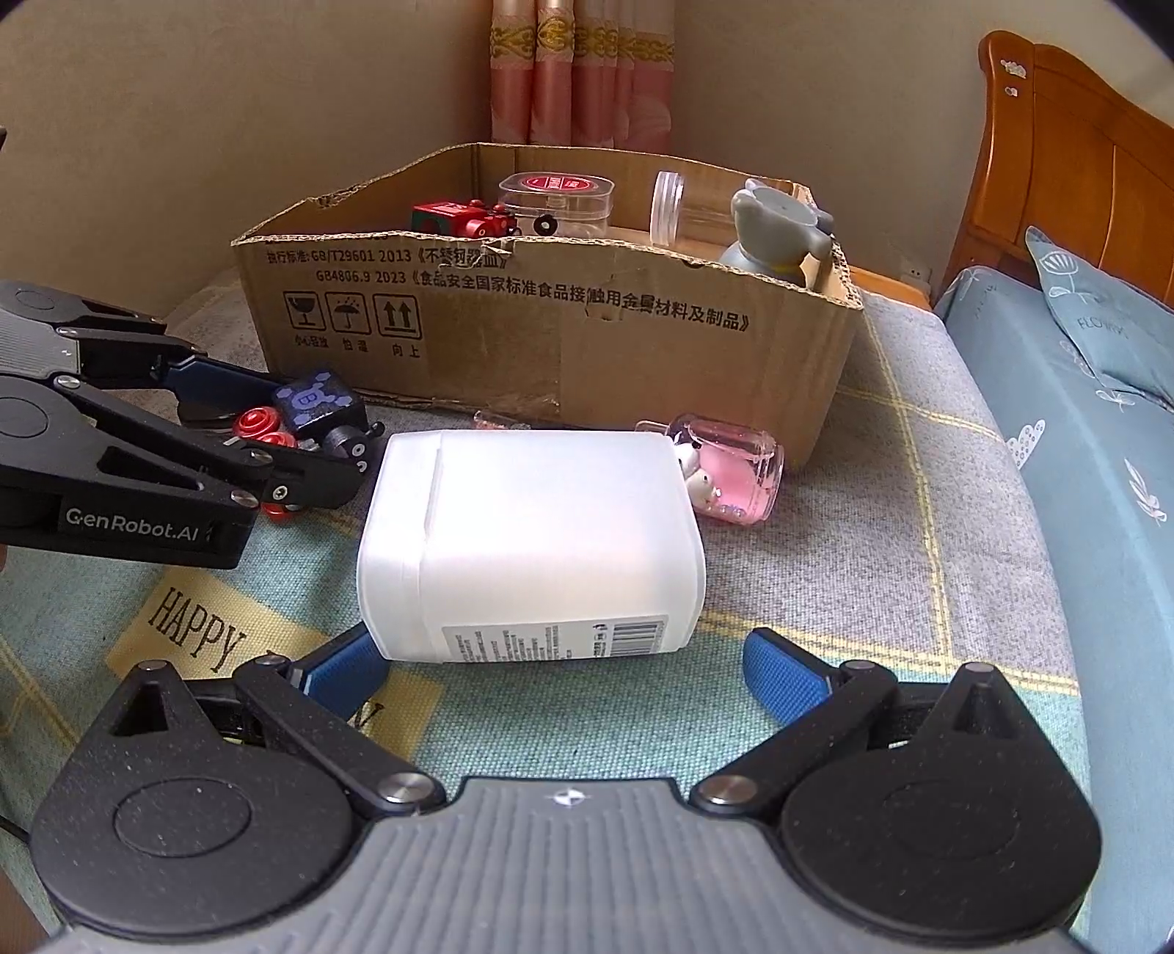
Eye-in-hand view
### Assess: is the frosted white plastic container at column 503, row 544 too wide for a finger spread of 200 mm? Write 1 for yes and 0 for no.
0

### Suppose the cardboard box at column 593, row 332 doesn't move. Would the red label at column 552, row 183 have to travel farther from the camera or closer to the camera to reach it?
closer

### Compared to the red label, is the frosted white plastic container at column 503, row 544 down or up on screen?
down

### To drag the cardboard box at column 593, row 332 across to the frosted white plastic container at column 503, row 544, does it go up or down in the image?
down

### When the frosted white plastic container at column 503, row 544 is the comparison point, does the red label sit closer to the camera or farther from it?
farther

